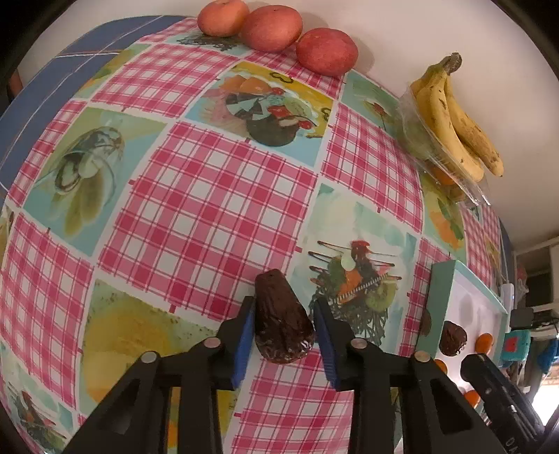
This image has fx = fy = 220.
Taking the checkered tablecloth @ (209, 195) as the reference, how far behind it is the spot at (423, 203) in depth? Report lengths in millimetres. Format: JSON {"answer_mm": 65}
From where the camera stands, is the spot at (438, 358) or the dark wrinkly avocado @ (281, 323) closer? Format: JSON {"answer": "dark wrinkly avocado @ (281, 323)"}
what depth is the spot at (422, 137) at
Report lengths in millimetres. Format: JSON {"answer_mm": 174}
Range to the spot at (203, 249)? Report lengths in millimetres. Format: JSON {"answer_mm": 127}
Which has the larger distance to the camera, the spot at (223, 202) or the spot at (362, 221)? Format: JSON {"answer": "spot at (362, 221)"}
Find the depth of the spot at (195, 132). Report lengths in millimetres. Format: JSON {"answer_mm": 137}
